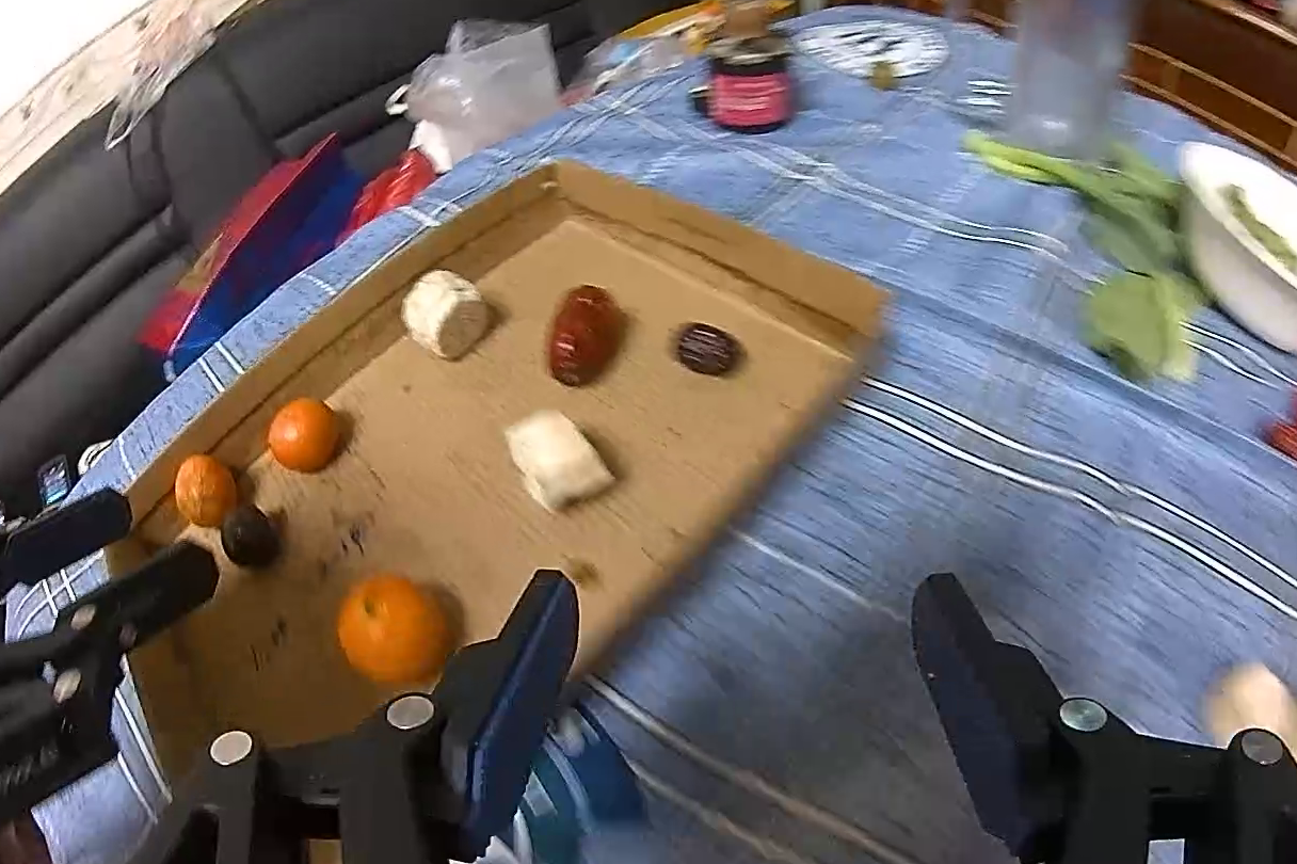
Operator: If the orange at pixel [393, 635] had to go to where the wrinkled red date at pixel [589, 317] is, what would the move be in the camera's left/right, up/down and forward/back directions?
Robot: 4.2 centimeters right, then 10.4 centimeters up, then 9.0 centimeters forward
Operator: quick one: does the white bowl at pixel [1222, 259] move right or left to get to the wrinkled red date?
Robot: left
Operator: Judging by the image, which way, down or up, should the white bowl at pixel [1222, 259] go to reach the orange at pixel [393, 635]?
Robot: down
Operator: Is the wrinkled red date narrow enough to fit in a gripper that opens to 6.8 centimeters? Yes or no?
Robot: yes
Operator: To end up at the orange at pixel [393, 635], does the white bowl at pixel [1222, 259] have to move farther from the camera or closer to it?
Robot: closer
